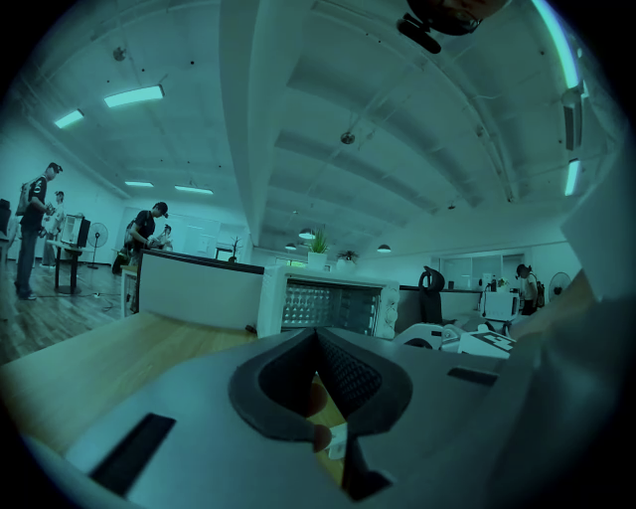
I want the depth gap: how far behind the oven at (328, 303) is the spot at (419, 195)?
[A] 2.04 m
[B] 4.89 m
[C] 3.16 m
C
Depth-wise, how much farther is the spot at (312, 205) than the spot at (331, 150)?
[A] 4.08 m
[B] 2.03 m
B
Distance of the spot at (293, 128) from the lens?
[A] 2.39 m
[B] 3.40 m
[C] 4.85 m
A
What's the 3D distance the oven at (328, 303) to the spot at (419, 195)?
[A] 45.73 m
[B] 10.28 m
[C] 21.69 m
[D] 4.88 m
D
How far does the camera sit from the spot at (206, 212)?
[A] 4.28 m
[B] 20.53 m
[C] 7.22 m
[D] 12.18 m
A
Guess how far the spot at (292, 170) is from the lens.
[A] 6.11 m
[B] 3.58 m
B
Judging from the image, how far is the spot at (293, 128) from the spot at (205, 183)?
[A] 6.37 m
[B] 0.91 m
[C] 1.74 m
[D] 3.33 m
D
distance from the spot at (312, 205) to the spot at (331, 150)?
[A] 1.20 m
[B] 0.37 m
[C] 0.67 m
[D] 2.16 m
D
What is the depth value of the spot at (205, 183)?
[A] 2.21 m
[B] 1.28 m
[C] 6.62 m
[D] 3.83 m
D
